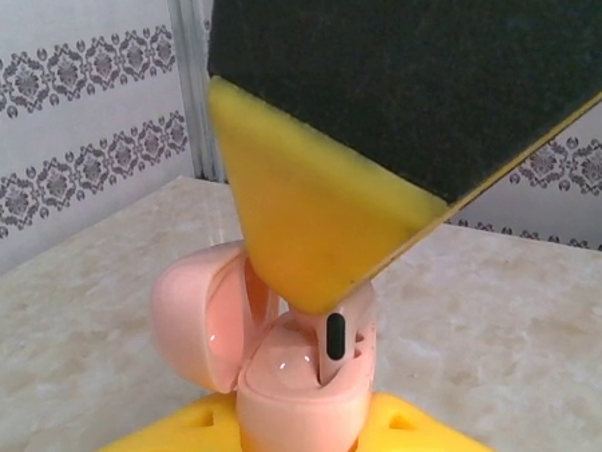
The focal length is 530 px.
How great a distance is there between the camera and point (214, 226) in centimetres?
70.9

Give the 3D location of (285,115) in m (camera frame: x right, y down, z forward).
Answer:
(-0.002, -0.013, 0.065)

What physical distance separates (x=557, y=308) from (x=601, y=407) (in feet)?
0.419

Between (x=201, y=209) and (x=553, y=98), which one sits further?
(x=201, y=209)

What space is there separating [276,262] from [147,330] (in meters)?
0.466

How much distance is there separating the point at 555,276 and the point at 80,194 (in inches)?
23.96

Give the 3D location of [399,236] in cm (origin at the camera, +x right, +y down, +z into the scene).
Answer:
(1.2, 0.1, 6.2)

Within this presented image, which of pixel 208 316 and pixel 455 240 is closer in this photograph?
pixel 208 316

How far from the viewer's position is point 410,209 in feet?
0.196

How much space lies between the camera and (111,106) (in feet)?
2.454

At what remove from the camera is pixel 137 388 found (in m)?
0.443

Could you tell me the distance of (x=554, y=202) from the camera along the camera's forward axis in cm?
67.8

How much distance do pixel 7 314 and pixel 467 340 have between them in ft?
1.537

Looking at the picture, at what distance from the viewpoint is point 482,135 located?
5.5 cm

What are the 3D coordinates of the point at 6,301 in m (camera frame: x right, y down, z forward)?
(-0.325, 0.083, 0.571)

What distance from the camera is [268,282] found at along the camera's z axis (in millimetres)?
88

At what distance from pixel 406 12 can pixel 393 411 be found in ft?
0.188

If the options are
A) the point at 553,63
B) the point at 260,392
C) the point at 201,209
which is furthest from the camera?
the point at 201,209

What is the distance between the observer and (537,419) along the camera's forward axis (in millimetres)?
392

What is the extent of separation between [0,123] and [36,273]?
18.1 cm

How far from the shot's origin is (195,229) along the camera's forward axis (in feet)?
2.323

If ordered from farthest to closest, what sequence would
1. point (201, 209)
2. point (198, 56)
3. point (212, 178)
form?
point (212, 178)
point (198, 56)
point (201, 209)
